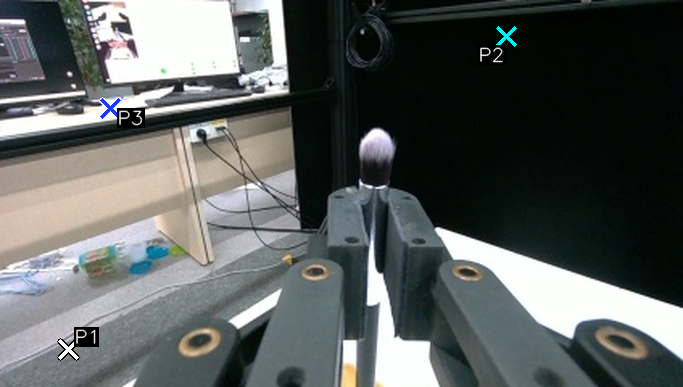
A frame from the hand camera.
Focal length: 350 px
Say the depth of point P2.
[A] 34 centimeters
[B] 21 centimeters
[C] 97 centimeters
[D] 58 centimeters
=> [C] 97 centimeters
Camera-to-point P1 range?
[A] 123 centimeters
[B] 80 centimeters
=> [A] 123 centimeters
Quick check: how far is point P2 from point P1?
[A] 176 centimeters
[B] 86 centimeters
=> [A] 176 centimeters
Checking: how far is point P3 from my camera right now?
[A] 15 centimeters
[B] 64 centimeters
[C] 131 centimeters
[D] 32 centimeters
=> [C] 131 centimeters
